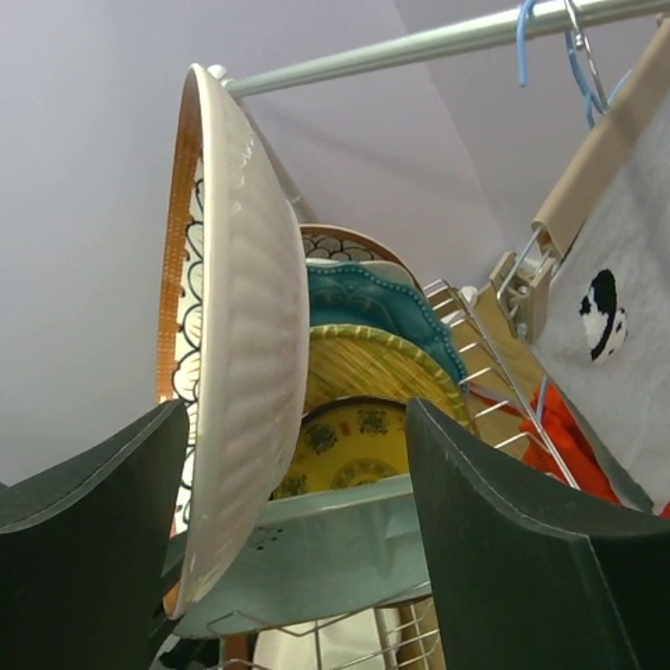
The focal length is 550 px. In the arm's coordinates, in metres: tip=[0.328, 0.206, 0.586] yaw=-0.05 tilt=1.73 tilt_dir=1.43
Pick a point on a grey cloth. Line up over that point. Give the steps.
Grey cloth: at (649, 279)
Going straight down, the gripper lands at: (294, 410)
Gap right in the image: about 0.161 m
Gap up in the image: about 0.221 m
Image right, in the arm's axes = (cos(yaw), sin(yaw)) = (cos(-0.05), sin(-0.05)) = (0.999, -0.050)
Image up, in the arm's axes = (-sin(yaw), cos(yaw)) = (0.050, 0.999)
Move = gap right * image right + gap up * image up = 0.161 * (0.999, -0.050) + 0.221 * (0.050, 0.999) = (0.172, 0.213) m
New position = tip + move = (0.328, 0.206) + (0.172, 0.213) = (0.500, 0.419) m
Length of the move = sqrt(0.172^2 + 0.213^2) = 0.274 m
Already lined up (within 0.02 m)? 0.274 >= 0.02, so no
